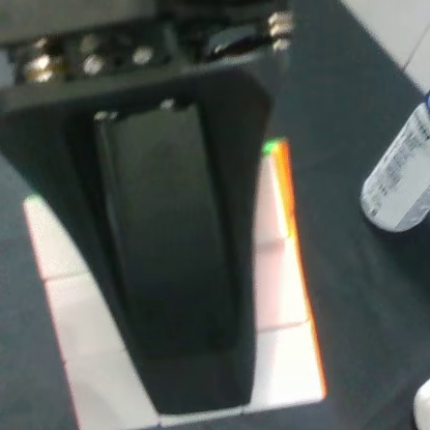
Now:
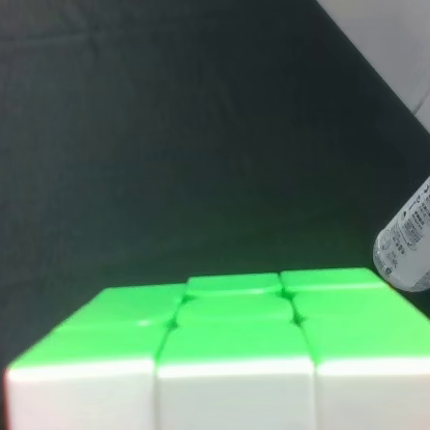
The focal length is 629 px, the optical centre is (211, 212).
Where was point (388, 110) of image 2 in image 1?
[377, 68]
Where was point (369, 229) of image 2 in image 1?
[359, 177]
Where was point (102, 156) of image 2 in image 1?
hidden
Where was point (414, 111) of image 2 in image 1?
[403, 68]
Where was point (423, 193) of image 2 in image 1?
[400, 138]
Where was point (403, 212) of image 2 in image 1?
[385, 158]
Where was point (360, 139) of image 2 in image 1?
[350, 96]
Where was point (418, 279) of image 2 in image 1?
[400, 218]
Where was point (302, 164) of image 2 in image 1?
[296, 120]
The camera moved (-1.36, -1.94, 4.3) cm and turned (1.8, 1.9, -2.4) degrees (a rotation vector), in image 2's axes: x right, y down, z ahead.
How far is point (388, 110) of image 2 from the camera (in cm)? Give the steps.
In image 1: (377, 68)
Lens distortion: small
Corrected for the turn = (377, 68) rotated by (-1.8, -1.9, 2.4) degrees = (359, 96)
Shift in x = 359 - 388 = -29 px
Pixels from centre = 359 - 211 = 148 px
Depth = (focal length * move right - pixels from centre * move ahead) / shift = (629 * (-1.36) - 148 * 4.3) / (-29) = (-855.44 - 636.4) / (-29) = -1491.84 / (-29) = 51.4 cm
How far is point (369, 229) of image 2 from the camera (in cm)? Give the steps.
In image 1: (359, 177)
Lens distortion: small
Corrected for the turn = (359, 177) rotated by (-1.8, -1.9, 2.4) degrees = (338, 203)
Shift in x = 338 - 369 = -31 px
Pixels from centre = 338 - 211 = 127 px
Depth = (focal length * move right - pixels from centre * move ahead) / shift = (629 * (-1.36) - 127 * 4.3) / (-31) = (-855.44 - 546.1) / (-31) = -1401.54 / (-31) = 45.2 cm
